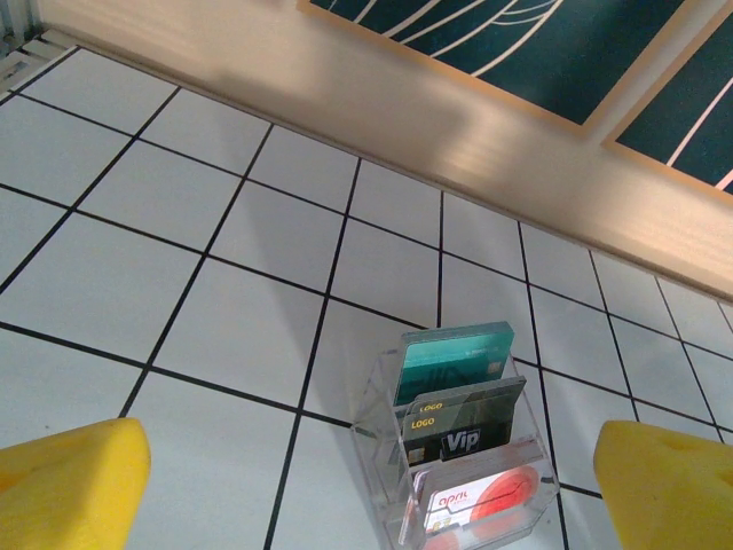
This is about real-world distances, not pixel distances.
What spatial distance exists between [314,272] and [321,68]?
233mm

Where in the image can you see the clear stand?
(384, 441)

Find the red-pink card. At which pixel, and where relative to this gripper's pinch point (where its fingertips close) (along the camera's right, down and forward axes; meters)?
(487, 504), offset (0.071, 0.100, 0.171)

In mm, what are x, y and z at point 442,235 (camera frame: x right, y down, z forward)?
(80, -43, 464)

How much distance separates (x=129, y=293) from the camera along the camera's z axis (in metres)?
0.31

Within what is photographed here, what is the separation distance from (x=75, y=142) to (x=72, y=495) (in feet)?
1.26

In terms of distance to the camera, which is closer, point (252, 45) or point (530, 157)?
point (252, 45)

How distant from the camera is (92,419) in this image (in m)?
0.25

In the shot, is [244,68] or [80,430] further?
[244,68]

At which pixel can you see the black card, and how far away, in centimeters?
[464,426], 27.6 centimeters

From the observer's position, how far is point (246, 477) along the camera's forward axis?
0.860 ft

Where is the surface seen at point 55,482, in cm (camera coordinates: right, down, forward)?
(-4.7, 3.1, 6.8)

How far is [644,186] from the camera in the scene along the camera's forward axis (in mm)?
522

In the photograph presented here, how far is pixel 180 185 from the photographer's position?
38.1cm

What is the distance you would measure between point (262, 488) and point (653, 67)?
0.50 m

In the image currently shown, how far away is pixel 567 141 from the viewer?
0.49 meters

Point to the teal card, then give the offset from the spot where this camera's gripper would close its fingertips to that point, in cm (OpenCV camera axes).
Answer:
[452, 358], offset (5.4, 1.6, 19.1)

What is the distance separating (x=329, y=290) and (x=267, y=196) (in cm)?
11.1

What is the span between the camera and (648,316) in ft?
1.67

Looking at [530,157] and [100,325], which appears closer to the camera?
[100,325]

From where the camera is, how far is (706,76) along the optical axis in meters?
0.43
